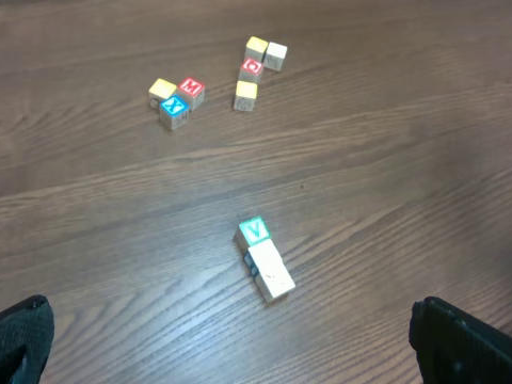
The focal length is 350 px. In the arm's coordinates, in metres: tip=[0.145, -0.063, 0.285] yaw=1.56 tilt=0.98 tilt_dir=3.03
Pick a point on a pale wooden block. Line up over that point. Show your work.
Pale wooden block: at (174, 116)
Where the gripper would land: (182, 368)
Gap right in the image ≈ -0.035 m
Gap up in the image ≈ 0.303 m
Image right, in the arm's axes = (cos(yaw), sin(yaw)) = (cos(1.56), sin(1.56)) = (0.011, 1.000)
Image up, in the arm's axes = (-sin(yaw), cos(yaw)) = (-1.000, 0.011)
Move = gap right × image right + gap up × image up = -0.035 × (0.011, 1.000) + 0.303 × (-1.000, 0.011) = (-0.303, -0.032) m
Goal = tip + move = (0.145, -0.063) + (-0.303, -0.032) = (-0.158, -0.095) m
Length of the move = √((-0.303)² + (-0.032)²) = 0.305 m
Lined up to begin with (within 0.02 m)? 0.305 ≥ 0.02, so no
